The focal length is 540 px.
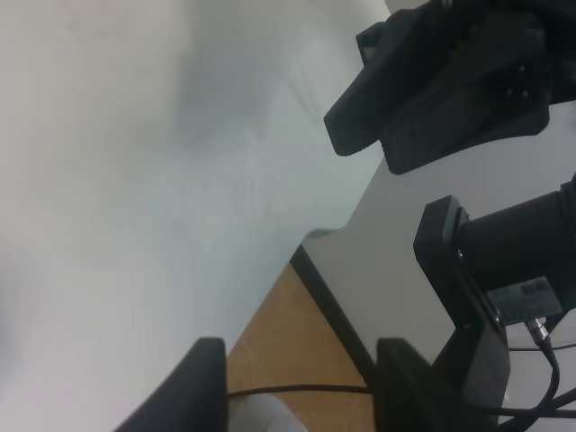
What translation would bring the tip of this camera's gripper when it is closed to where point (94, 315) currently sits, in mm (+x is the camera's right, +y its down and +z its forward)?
(-80, 7, 88)

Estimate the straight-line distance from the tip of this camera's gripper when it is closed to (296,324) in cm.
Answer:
139.6

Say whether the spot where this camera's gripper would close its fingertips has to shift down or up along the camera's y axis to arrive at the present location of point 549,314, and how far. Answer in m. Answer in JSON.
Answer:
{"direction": "down", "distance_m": 0.041}

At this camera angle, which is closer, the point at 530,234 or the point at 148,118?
the point at 148,118

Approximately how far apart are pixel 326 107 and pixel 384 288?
969 millimetres

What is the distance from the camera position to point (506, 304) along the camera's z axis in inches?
16.76

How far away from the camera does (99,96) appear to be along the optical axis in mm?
246

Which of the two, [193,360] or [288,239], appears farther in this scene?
[288,239]

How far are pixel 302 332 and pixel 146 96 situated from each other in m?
1.30

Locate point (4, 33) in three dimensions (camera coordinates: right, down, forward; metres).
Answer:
(-0.112, -0.072, 0.214)

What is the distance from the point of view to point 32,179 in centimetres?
20.6

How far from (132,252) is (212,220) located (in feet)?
0.19

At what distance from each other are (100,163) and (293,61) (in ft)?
0.74

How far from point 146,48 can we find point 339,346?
1459 millimetres

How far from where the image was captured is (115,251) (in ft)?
0.75

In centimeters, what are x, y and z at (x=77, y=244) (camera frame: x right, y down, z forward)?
(-8.4, 1.0, 21.5)

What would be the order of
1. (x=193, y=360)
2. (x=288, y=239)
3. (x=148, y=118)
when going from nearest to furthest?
(x=193, y=360) → (x=148, y=118) → (x=288, y=239)

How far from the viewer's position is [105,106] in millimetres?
248

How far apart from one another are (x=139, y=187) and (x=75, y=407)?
0.10 meters

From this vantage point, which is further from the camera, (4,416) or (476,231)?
(476,231)

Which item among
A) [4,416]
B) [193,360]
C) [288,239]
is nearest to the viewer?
[193,360]

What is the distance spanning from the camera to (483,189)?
3.340ft

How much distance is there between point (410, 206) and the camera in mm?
1172

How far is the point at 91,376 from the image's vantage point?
204 mm

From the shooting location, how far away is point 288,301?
4.892 feet

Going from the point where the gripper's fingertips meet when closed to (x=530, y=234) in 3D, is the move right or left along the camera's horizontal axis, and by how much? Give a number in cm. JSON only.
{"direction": "right", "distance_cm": 16.8}

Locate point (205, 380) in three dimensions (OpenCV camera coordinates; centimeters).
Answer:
(-1.6, 2.9, 9.9)
